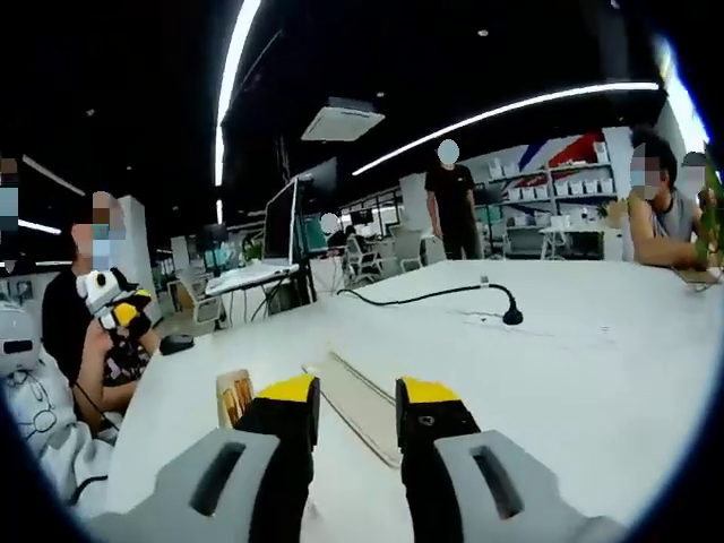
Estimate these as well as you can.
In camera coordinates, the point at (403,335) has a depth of 38.5 cm.
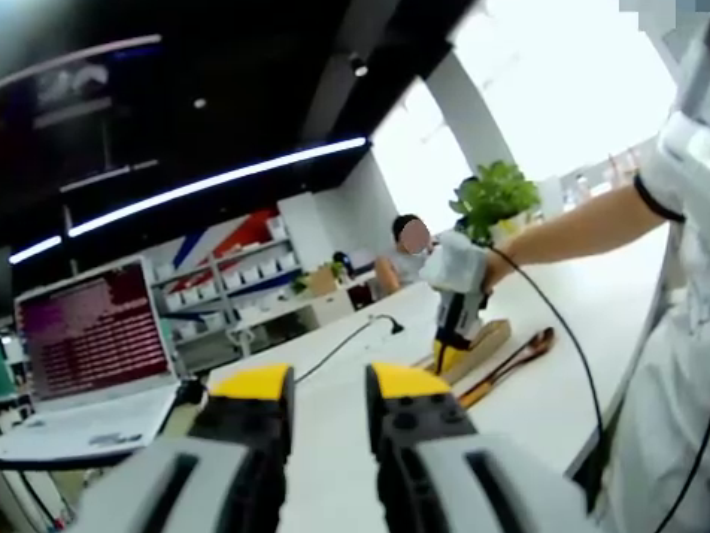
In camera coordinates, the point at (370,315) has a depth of 114.2 cm.
